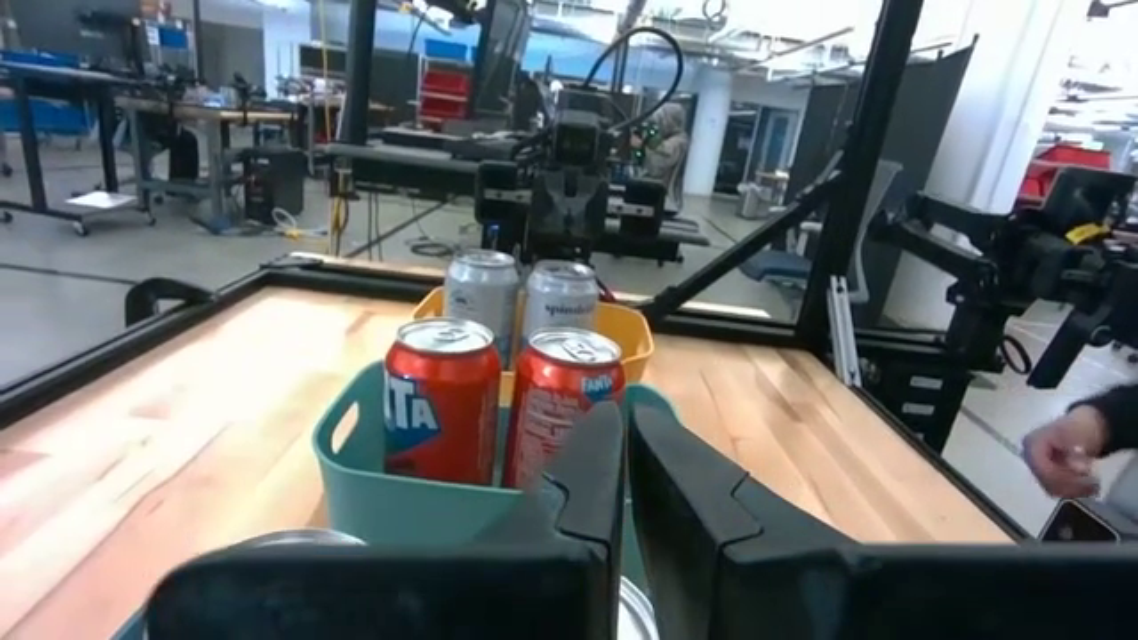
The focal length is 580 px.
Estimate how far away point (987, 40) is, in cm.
304.1
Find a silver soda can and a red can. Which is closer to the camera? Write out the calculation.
Silver soda can: pixel (484, 281), depth ≈ 48.6 cm
Red can: pixel (440, 365), depth ≈ 30.1 cm
Depths: 30.1 < 48.6
Closer to the camera: red can
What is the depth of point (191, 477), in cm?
36.8
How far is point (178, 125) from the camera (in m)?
4.227
